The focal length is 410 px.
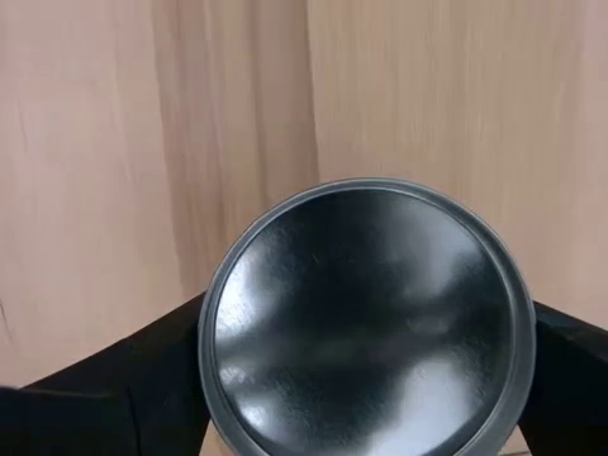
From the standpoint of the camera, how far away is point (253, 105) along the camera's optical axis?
222 mm

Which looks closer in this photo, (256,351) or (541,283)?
(256,351)

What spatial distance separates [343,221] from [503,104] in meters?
0.14

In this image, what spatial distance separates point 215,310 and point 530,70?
0.18 metres

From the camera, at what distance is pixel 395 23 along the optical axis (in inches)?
6.92

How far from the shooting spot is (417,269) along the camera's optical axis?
81mm

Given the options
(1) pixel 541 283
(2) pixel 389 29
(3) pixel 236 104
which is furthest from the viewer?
(3) pixel 236 104

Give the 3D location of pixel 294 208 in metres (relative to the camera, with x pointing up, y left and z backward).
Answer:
(0.004, 0.002, -0.085)

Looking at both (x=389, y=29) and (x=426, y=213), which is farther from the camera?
(x=389, y=29)

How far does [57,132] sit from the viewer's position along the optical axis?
8.62 inches

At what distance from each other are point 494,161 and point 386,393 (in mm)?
144

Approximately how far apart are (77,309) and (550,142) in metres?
0.26

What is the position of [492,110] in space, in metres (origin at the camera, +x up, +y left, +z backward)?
(0.053, -0.086, -0.183)

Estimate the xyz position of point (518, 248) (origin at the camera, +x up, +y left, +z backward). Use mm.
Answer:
(-10, -104, -194)

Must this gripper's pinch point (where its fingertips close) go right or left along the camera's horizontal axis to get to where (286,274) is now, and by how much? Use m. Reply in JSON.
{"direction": "left", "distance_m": 0.018}

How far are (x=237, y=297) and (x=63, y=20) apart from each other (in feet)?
0.67

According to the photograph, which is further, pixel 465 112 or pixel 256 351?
pixel 465 112

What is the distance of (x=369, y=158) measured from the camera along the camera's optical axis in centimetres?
18.5

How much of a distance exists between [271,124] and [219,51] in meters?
0.05

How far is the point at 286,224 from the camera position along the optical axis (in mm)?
84

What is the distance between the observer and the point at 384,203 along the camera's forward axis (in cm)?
8.3

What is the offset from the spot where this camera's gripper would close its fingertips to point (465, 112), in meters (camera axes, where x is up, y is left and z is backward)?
(0.072, -0.058, -0.074)

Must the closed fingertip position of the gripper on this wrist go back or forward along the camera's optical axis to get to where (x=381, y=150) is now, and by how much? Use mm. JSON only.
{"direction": "forward", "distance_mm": 76}

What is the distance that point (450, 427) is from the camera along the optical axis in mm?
79

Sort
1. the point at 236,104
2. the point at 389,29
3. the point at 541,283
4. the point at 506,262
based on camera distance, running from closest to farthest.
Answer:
the point at 506,262, the point at 389,29, the point at 541,283, the point at 236,104

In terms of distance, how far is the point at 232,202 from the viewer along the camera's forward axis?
9.01 inches

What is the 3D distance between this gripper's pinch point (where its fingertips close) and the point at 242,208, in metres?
0.13
